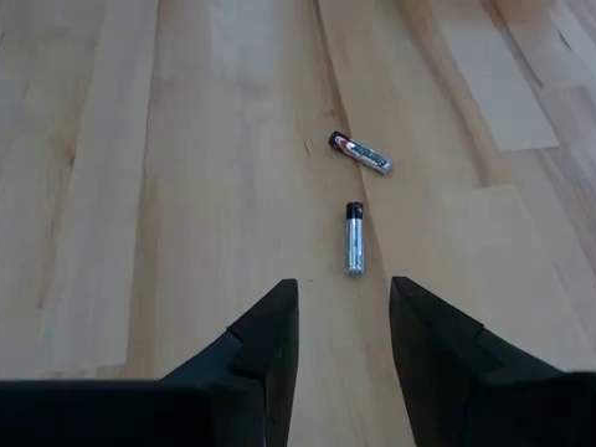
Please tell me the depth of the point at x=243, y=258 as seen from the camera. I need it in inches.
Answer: about 9.0 inches
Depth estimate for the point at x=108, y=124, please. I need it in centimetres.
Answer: about 28.0 centimetres
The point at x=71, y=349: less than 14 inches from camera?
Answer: yes
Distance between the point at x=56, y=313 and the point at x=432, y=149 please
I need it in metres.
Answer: about 0.243 metres
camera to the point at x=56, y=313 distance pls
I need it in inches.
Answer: about 8.4 inches
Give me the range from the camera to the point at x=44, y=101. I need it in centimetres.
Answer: about 29.3 centimetres
